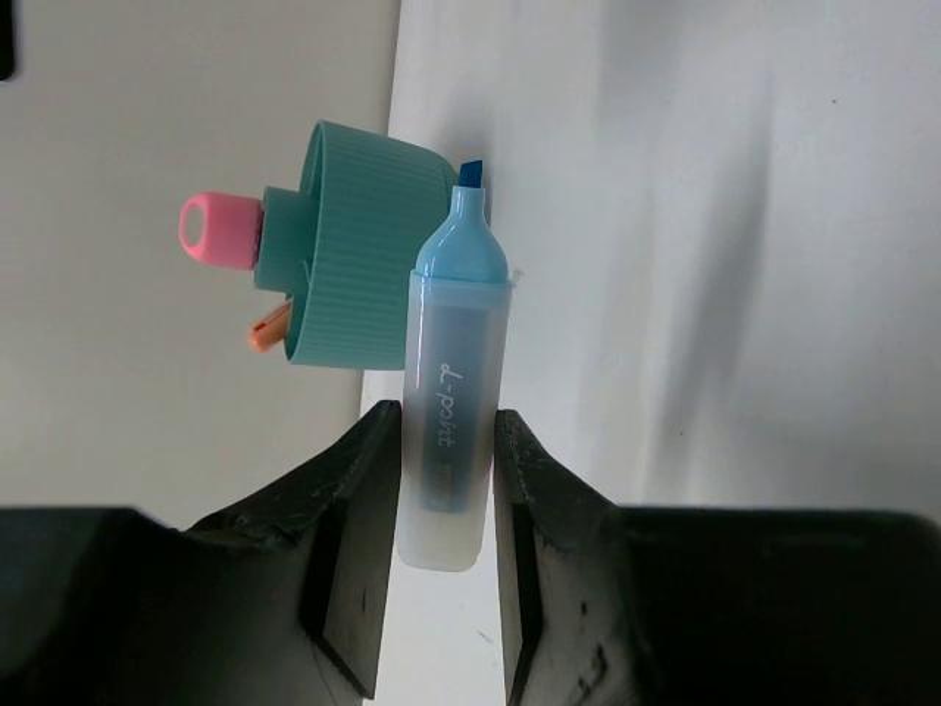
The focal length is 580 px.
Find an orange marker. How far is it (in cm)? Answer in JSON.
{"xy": [269, 331], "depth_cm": 37.8}
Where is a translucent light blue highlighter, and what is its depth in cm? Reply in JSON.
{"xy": [459, 287], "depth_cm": 13.1}
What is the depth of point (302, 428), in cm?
57.0
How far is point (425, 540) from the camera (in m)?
0.15
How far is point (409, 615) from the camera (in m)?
0.39
